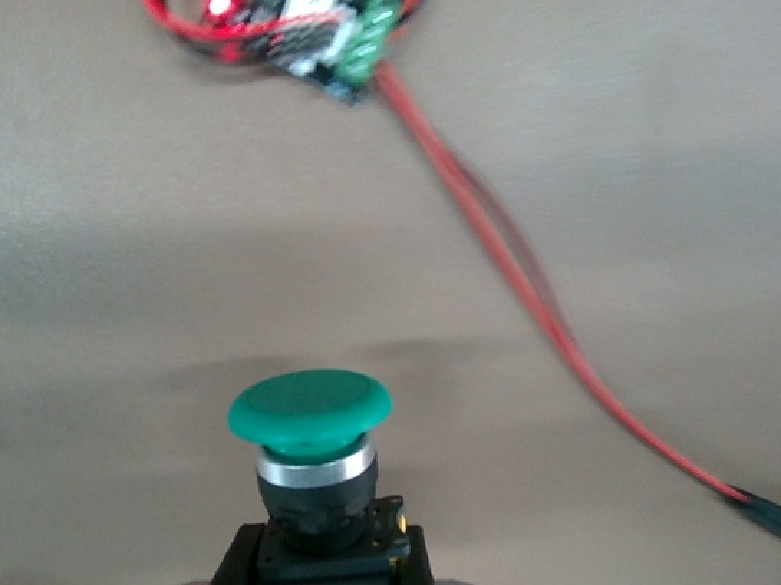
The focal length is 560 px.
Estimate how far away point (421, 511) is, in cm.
20.2
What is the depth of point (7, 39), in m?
0.156
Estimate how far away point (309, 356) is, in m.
0.185
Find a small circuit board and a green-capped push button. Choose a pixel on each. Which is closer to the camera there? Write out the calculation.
Small circuit board: pixel (330, 39), depth ≈ 14.9 cm
Green-capped push button: pixel (302, 415), depth ≈ 12.5 cm
Comparison: 12.5 < 14.9
Closer to the camera: green-capped push button
